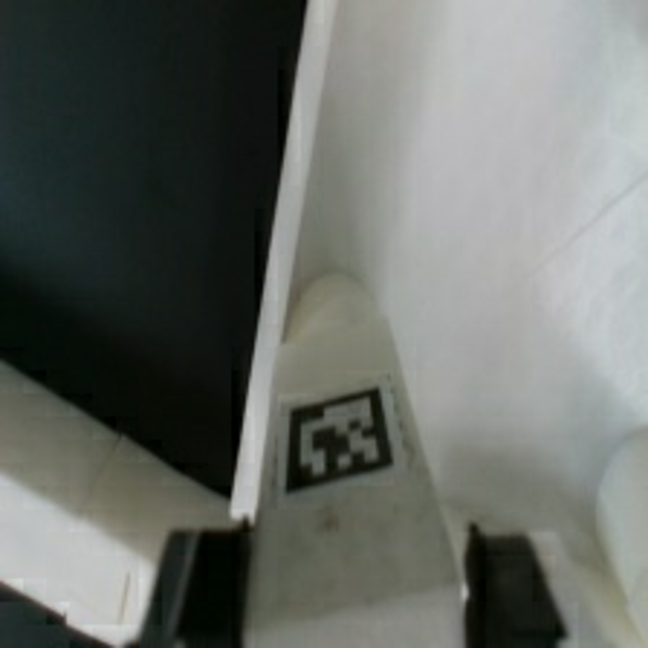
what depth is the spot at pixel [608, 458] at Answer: 15.9 cm.
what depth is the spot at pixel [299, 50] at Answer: 13.4 cm.
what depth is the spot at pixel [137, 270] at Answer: 14.5 cm.
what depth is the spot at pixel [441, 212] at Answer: 14.1 cm.
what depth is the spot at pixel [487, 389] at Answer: 15.3 cm.
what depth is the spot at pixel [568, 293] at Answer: 14.8 cm.
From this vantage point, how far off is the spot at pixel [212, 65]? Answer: 13.4 cm.
